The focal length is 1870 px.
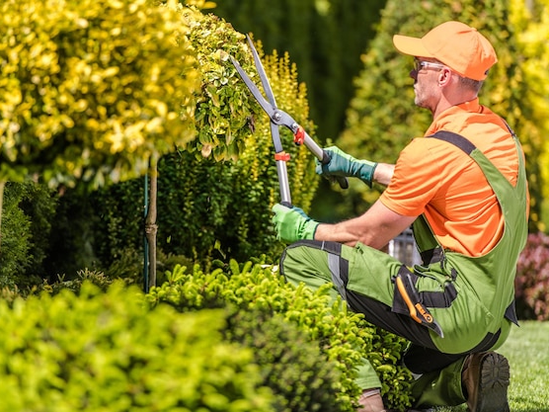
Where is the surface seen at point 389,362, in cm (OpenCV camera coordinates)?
(46, 63, 757)

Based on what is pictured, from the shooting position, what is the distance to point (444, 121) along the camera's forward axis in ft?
24.2

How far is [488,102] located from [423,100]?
7.47m

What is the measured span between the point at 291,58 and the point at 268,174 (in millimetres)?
8691

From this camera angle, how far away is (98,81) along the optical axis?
16.9 feet

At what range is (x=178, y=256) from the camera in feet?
35.4

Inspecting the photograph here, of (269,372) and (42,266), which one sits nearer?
(269,372)

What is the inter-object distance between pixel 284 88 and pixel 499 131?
4157mm

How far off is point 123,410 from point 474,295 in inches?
110

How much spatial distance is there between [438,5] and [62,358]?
11.1 m

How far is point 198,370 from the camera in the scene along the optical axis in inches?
176

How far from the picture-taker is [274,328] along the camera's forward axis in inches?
227

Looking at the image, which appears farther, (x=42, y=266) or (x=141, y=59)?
(x=42, y=266)

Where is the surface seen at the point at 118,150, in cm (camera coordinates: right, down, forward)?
(-44, -16, 525)

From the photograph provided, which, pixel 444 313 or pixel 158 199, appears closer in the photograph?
pixel 444 313

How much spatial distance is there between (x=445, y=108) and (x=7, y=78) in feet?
9.07

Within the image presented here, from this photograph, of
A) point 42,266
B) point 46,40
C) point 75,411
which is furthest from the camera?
point 42,266

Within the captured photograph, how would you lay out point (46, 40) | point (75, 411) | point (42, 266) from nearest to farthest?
point (75, 411)
point (46, 40)
point (42, 266)

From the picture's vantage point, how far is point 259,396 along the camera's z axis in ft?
15.4

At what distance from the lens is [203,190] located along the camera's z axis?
11.1 m

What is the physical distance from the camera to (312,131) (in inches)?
465

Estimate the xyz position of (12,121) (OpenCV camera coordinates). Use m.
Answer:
(-0.73, -0.24, 5.20)

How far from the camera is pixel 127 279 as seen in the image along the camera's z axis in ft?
31.7
